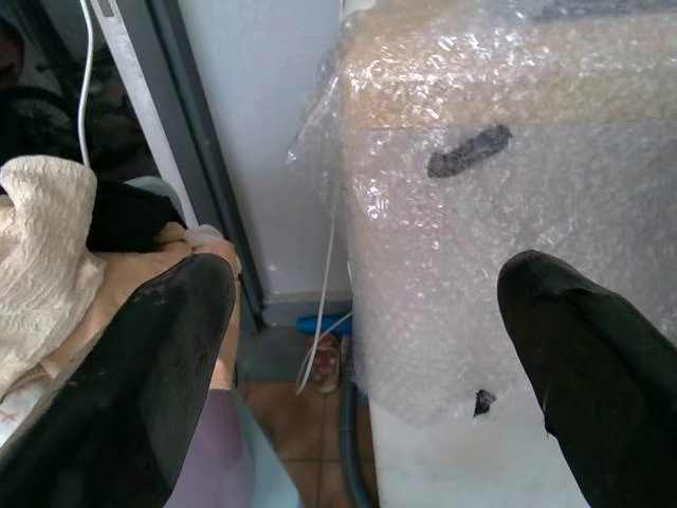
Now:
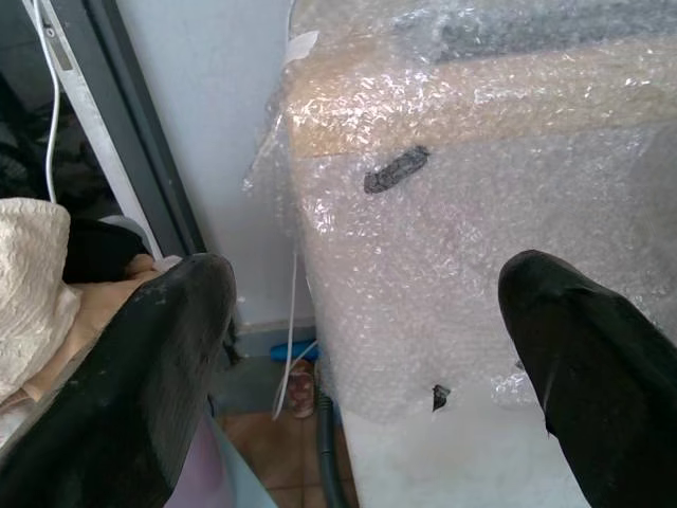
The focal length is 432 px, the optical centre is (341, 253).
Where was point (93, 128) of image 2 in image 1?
[133, 81]
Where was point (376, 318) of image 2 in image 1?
[424, 318]
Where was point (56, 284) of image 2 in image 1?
[77, 255]
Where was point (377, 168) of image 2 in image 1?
[446, 149]
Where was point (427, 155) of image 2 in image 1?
[509, 136]
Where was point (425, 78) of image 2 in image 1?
[520, 41]
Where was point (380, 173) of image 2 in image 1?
[449, 154]
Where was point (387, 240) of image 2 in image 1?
[448, 234]
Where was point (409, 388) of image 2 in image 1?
[452, 393]
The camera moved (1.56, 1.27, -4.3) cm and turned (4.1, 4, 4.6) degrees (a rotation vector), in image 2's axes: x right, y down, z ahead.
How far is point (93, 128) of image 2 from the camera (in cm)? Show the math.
Same point in image 1: (133, 81)
Lens distortion: small
With the camera's turn undone = (133, 81) rotated by (-4.1, -4, -4.6) degrees = (88, 129)
Parallax in x = 88 - 93 = -5 px, too small to triangulate
Depth ≈ 79.6 cm
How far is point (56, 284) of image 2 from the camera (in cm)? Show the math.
Same point in image 1: (77, 255)
Lens distortion: small
With the camera's turn undone = (77, 255) rotated by (-4.1, -4, -4.6) degrees = (35, 310)
Parallax in y = 310 - 284 = 26 px
Pixels from centre = 310 - 253 = 57 px
Depth = (focal length · move down - pixels from centre · move ahead) / parallax = (432 · 1.27 - 57 · (-4.3)) / 26 = (548.64 - (-245.1)) / 26 = 793.74 / 26 = 30.5 cm
